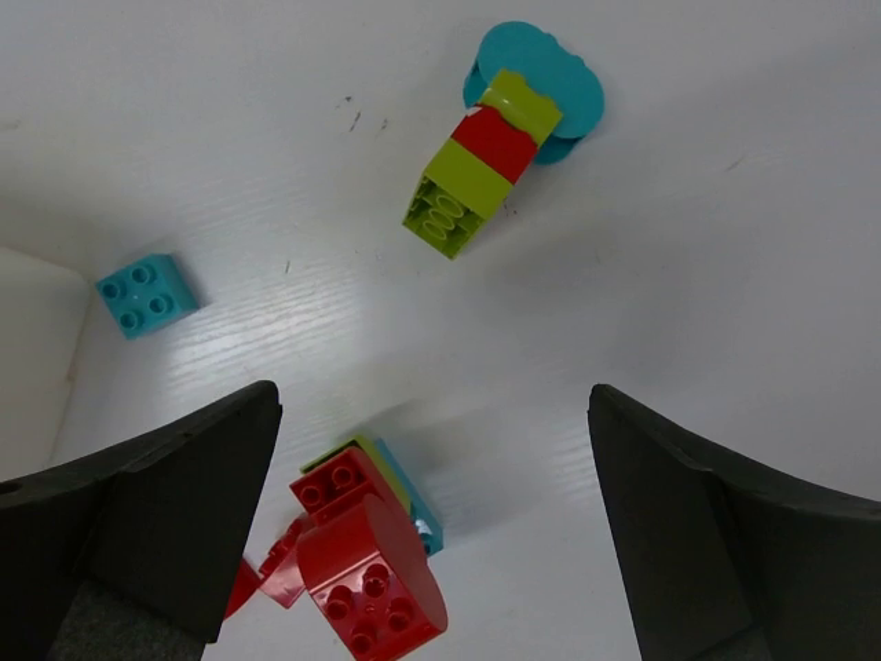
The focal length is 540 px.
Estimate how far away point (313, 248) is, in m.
0.275
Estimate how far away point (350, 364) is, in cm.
28.3
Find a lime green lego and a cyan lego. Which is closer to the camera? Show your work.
Lime green lego: at (533, 113), depth ≈ 21.9 cm
Cyan lego: at (147, 295), depth ≈ 25.6 cm
Depths: 21.9 < 25.6
Closer: lime green lego
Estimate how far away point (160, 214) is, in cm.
27.0
